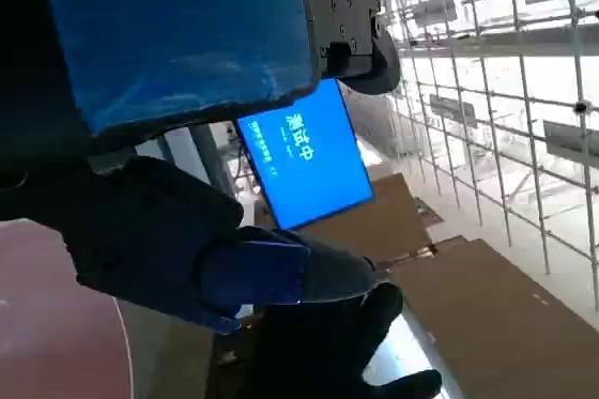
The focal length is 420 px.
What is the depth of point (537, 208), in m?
3.673
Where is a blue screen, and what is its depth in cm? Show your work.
Location: (305, 159)
Opposite edges: (256, 174), (356, 136)
Apparent span = √((356 − 256)² + (174 − 136)²) = 107 px
Real span ≈ 34.5 cm
Depth = focal length × real span ÷ apparent span = 420 × 34.5 ÷ 107 = 135.4 cm
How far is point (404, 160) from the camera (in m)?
5.809
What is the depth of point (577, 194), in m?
3.223
